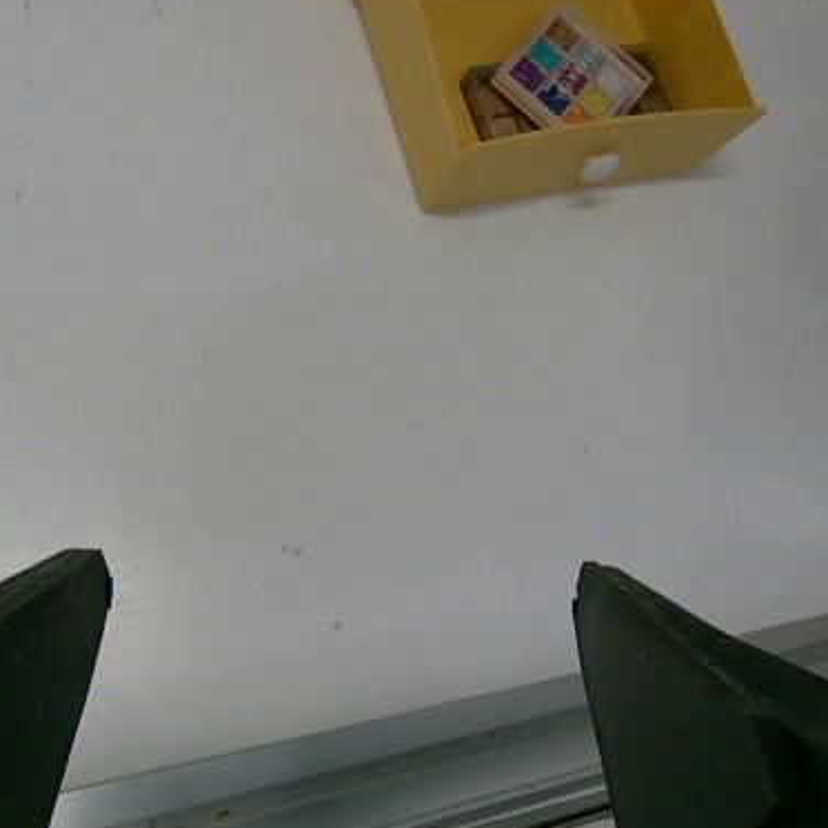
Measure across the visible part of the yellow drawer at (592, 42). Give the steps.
Real size ≈ 19.4 cm
Edges: (380, 75), (723, 23)
Size in pixels = sqrt((723 - 380)^2 + (75 - 23)^2) = 347 px
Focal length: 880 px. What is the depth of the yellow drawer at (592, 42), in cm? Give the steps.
Depth = focal length * real size / size in pixels = 880 * 19.4 / 347 = 49.2 cm
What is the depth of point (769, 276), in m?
0.517
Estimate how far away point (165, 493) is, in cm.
39.5
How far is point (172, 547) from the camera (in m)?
0.391
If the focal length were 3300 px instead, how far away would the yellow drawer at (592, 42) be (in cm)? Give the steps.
Depth = focal length * real size / size in pixels = 3300 * 19.4 / 347 = 184.5 cm
